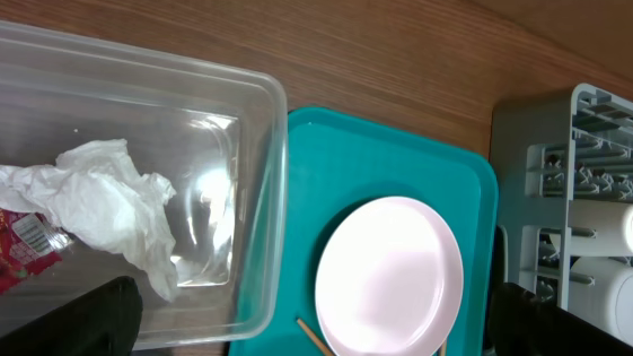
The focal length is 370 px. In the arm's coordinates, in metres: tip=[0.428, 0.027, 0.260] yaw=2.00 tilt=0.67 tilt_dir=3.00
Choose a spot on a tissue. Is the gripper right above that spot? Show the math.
Tissue: at (91, 193)
Going straight down, the gripper lands at: (201, 227)
Error right in the picture: about -0.083 m
Error up in the picture: about 0.028 m
Picture right, in the arm's axes = (cos(yaw), sin(yaw)) = (cos(2.00), sin(2.00)) = (-0.416, 0.909)
Picture up, in the arm's axes = (-sin(yaw), cos(yaw)) = (-0.909, -0.416)
Move = error right * picture right + error up * picture up = -0.083 * (-0.416, 0.909) + 0.028 * (-0.909, -0.416) = (0.009, -0.087) m
Target = tip + move = (0.428, 0.027) + (0.009, -0.087) = (0.437, -0.060) m
Distance to move = sqrt(0.009^2 + (-0.087)^2) = 0.087 m
Lined up (within 0.02 m)? 0.087 >= 0.02, so no
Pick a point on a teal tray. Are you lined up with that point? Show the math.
Teal tray: at (359, 161)
Going straight down, the gripper lands at: (201, 227)
Error right in the picture: about 0.164 m
Error up in the picture: about 0.071 m
Picture right, in the arm's axes = (cos(yaw), sin(yaw)) = (cos(2.00), sin(2.00)) = (-0.416, 0.909)
Picture up, in the arm's axes = (-sin(yaw), cos(yaw)) = (-0.909, -0.416)
Move = error right * picture right + error up * picture up = 0.164 * (-0.416, 0.909) + 0.071 * (-0.909, -0.416) = (-0.133, 0.120) m
Target = tip + move = (0.428, 0.027) + (-0.133, 0.120) = (0.295, 0.147) m
Distance to move = sqrt((-0.133)^2 + 0.120^2) = 0.179 m
Lined up (within 0.02 m)? 0.179 >= 0.02, so no
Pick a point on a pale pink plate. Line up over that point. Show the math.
Pale pink plate: at (389, 277)
Going straight down, the gripper lands at: (201, 227)
Error right in the picture: about 0.203 m
Error up in the picture: about -0.058 m
Picture right, in the arm's axes = (cos(yaw), sin(yaw)) = (cos(2.00), sin(2.00)) = (-0.416, 0.909)
Picture up, in the arm's axes = (-sin(yaw), cos(yaw)) = (-0.909, -0.416)
Move = error right * picture right + error up * picture up = 0.203 * (-0.416, 0.909) + (-0.058) * (-0.909, -0.416) = (-0.032, 0.209) m
Target = tip + move = (0.428, 0.027) + (-0.032, 0.209) = (0.396, 0.236) m
Distance to move = sqrt((-0.032)^2 + 0.209^2) = 0.211 m
Lined up already (within 0.02 m)? 0.211 >= 0.02, so no
